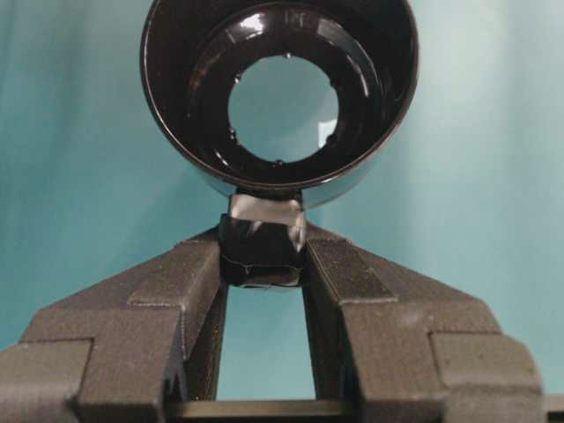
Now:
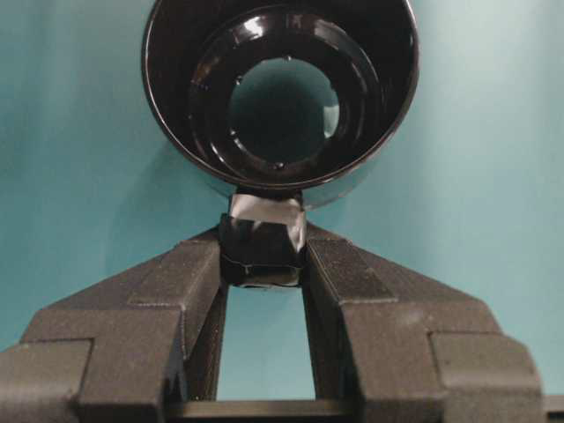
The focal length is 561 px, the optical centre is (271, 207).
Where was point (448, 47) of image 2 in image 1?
[428, 67]
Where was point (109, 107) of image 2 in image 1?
[131, 113]
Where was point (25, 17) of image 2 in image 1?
[59, 34]
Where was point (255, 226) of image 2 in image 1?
moved
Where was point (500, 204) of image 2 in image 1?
[474, 203]
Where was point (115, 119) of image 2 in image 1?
[135, 124]
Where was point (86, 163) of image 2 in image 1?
[109, 161]
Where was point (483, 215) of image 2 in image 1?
[459, 213]
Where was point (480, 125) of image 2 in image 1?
[457, 135]
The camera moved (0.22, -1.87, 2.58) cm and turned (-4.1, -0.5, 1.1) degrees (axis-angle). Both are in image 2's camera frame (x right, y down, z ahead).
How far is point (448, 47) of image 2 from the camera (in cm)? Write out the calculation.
Same point in image 1: (428, 67)
Lens distortion: small
Without the rotation = (428, 67) rotated by (4.1, 0.5, -1.1) degrees = (433, 20)
Disparity in y = 20 - 47 = -27 px
Pixels from centre = 20 - 207 = -187 px
Depth = (focal length × move down - pixels from centre × move ahead) / disparity = (561 × (-1.87) - (-187) × 2.58) / (-27) = (-1049.07 - (-482.46)) / (-27) = -566.61 / (-27) = 21.0 cm
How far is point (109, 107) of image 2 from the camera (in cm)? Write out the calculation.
Same point in image 1: (131, 113)
Lens distortion: small
Without the rotation = (131, 113) rotated by (4.1, 0.5, -1.1) degrees = (132, 74)
Disparity in y = 74 - 107 = -33 px
Pixels from centre = 74 - 207 = -133 px
Depth = (focal length × move down - pixels from centre × move ahead) / disparity = (561 × (-1.87) - (-133) × 2.58) / (-33) = (-1049.07 - (-343.14)) / (-33) = -705.93 / (-33) = 21.4 cm
